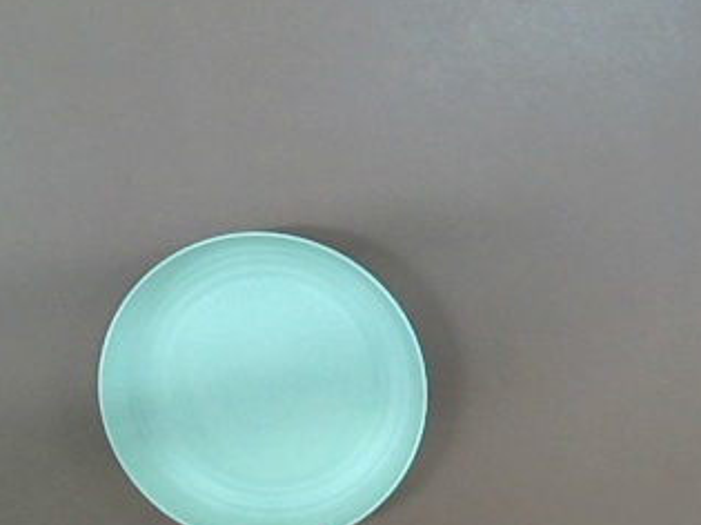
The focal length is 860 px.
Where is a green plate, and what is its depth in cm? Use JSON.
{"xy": [259, 365], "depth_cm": 60.3}
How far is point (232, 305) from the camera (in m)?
0.595
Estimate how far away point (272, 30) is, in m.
0.571
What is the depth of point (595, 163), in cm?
58.3
